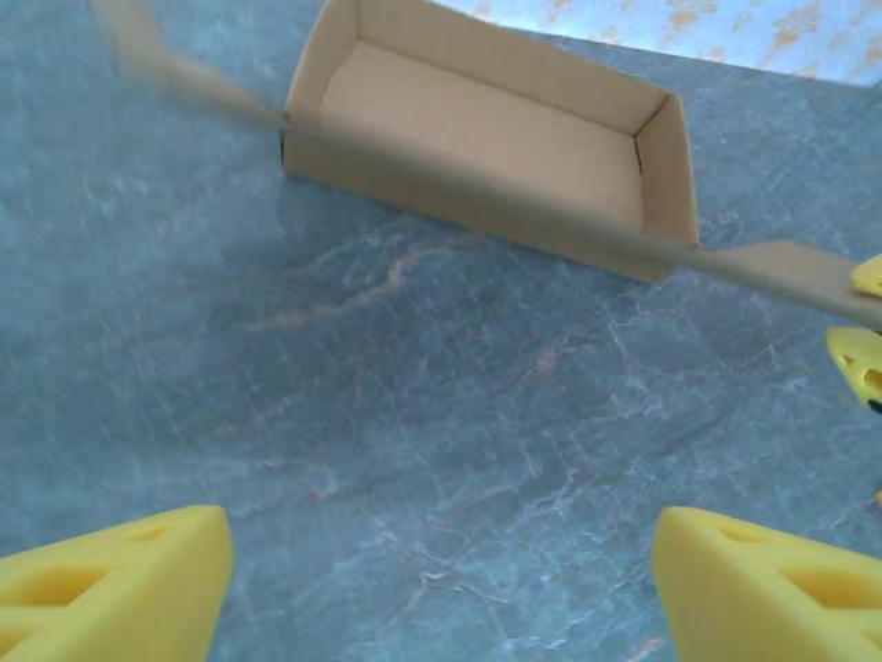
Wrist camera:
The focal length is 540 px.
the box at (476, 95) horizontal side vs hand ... right
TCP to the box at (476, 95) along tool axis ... 424 millimeters
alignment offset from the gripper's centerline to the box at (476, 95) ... right 27 millimeters, then up 53 millimeters
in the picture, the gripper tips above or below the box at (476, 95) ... below
